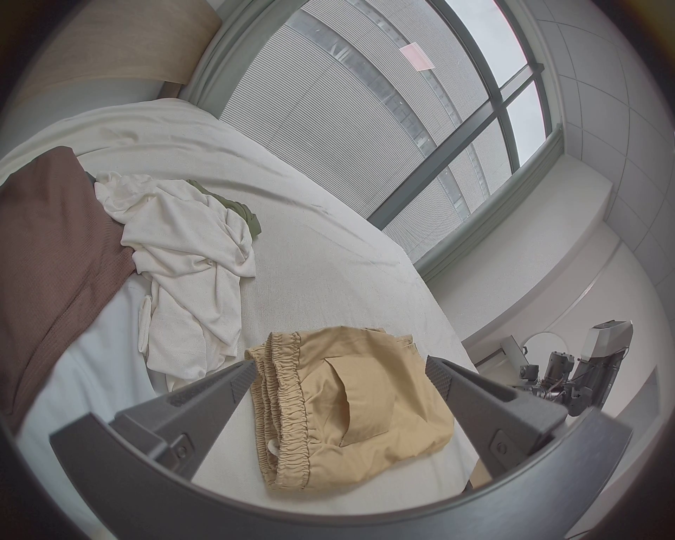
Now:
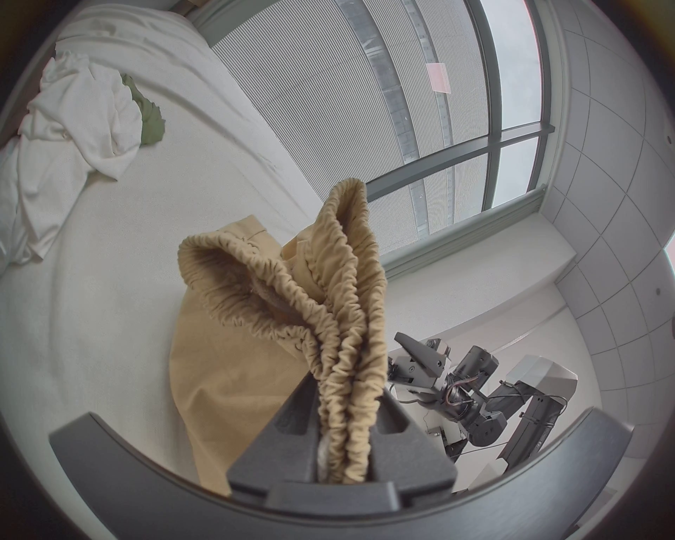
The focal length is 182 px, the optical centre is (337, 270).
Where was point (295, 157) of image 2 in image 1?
[328, 188]
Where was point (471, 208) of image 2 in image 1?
[501, 173]
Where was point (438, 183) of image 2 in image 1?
[462, 161]
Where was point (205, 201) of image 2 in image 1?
[308, 266]
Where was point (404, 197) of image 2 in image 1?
[436, 189]
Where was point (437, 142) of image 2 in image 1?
[447, 126]
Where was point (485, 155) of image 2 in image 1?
[495, 120]
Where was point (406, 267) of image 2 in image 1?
[458, 252]
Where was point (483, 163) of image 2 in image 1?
[496, 128]
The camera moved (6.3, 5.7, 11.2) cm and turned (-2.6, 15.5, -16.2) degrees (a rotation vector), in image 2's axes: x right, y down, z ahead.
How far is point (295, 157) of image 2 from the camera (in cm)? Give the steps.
In image 1: (328, 188)
Lens distortion: too large to triangulate
Depth ≈ 106.9 cm
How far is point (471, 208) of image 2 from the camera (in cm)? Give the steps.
In image 1: (501, 173)
Lens distortion: too large to triangulate
Depth ≈ 155.2 cm
